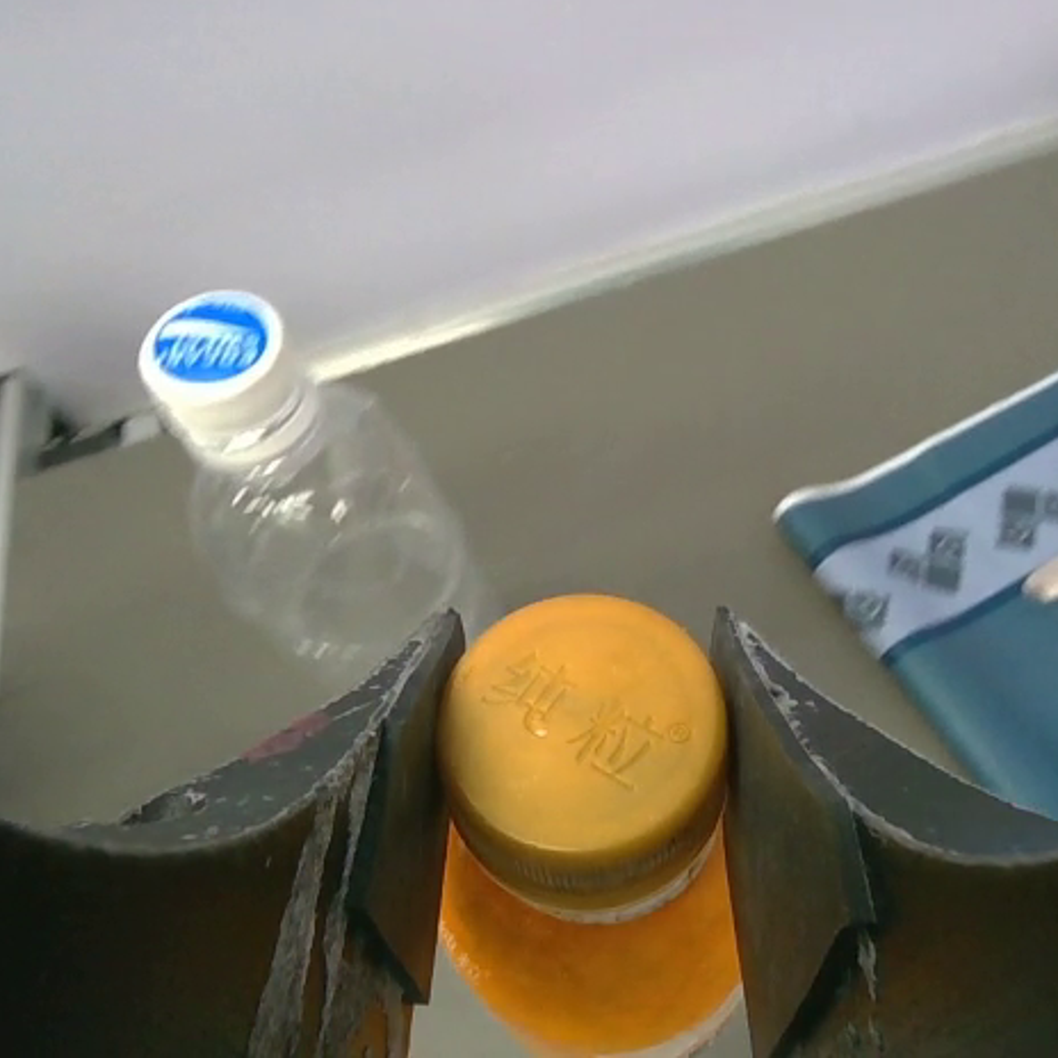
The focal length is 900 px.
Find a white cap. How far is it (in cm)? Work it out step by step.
Pixel: (222, 375)
Edge pixels: (187, 300), (266, 459)
Apparent size = √((266 − 187)² + (459 − 300)²) = 178 px
Physical size ≈ 3.8 cm
Distance from the camera = focal length × physical size / apparent size = 900 × 3.8 / 178 = 19.2 cm
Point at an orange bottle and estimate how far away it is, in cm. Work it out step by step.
Pixel: (582, 726)
Edge pixels: (452, 834), (718, 820)
Apparent size = √((718 − 452)² + (834 − 820)²) = 266 px
Physical size ≈ 3.5 cm
Distance from the camera = focal length × physical size / apparent size = 900 × 3.5 / 266 = 11.8 cm
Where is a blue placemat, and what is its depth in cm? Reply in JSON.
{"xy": [1050, 694], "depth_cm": 33.7}
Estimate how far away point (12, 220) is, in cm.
44.2
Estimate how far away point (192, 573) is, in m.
0.423
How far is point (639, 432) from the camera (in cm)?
43.5
